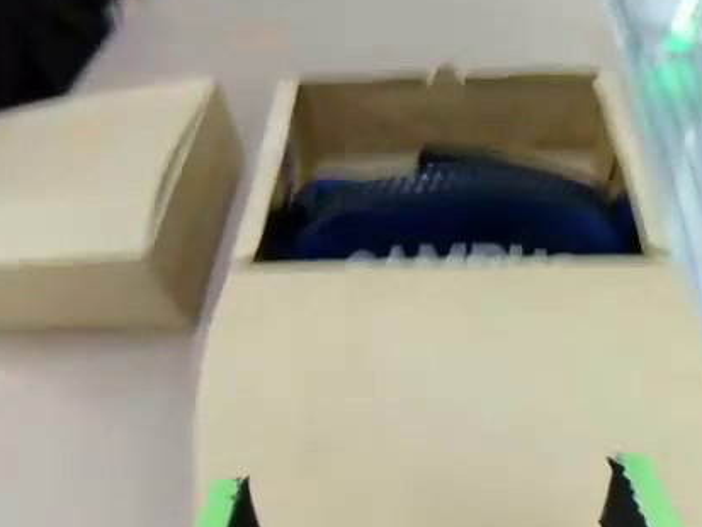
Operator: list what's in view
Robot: Two tan cardboard boxes, a dark blue item with pale lettering, a clear shiny item at the right edge, a black object in the top left corner, and green and black gripper tips on a pale surface.
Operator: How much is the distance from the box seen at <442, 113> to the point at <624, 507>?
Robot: about 38.1 cm
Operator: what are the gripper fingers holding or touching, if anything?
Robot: The fingertips are at either side of the open box's tan flap, but the photo doesn't clearly show whether they're touching it.
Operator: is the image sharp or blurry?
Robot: Blurry, soft focus
